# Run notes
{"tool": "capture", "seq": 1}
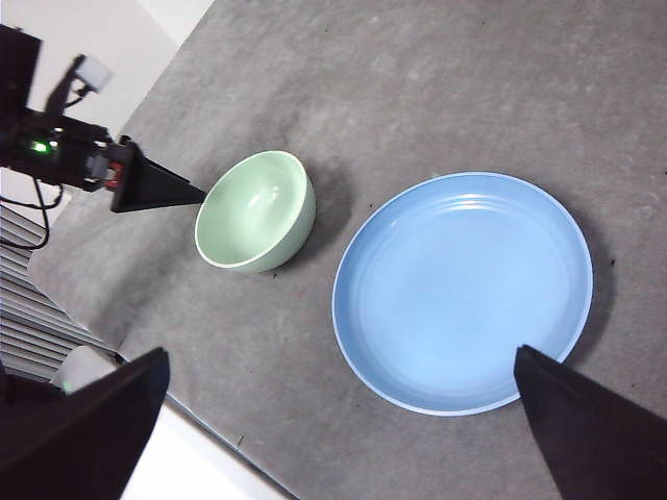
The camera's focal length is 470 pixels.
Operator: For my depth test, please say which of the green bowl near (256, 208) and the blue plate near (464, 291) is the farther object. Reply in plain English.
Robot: The green bowl is further.
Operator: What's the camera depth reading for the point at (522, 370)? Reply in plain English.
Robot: Estimated at 11.7 cm.
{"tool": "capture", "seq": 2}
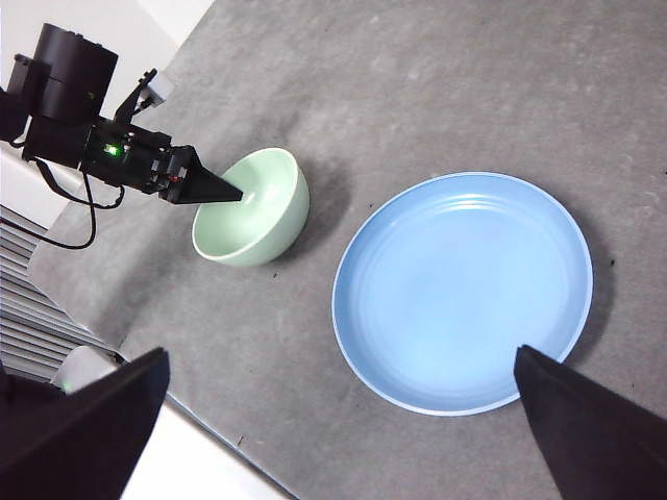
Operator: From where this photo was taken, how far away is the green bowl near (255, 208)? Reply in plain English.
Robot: Depth: 52.5 cm.
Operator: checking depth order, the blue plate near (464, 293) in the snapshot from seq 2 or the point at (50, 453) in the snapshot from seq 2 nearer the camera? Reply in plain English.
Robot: Going with the point at (50, 453) in the snapshot from seq 2.
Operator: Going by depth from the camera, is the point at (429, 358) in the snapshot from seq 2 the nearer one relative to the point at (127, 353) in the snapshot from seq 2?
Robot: yep
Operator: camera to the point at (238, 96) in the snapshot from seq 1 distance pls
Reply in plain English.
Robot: Depth: 67.7 cm.
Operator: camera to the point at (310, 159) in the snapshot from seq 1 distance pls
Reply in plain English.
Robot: Approximately 54.1 cm.
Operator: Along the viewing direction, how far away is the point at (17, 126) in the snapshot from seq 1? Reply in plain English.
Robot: Maybe 39.1 cm.
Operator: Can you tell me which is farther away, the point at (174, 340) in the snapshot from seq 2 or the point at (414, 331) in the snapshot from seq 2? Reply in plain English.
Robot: My answer is the point at (174, 340) in the snapshot from seq 2.
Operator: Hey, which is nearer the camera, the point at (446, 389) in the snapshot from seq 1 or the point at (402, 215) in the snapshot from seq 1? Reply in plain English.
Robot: Should be the point at (446, 389) in the snapshot from seq 1.
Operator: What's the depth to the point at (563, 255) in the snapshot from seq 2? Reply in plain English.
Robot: I'd say 34.0 cm.
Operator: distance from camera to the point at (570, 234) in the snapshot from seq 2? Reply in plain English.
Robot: 33.3 cm or so.
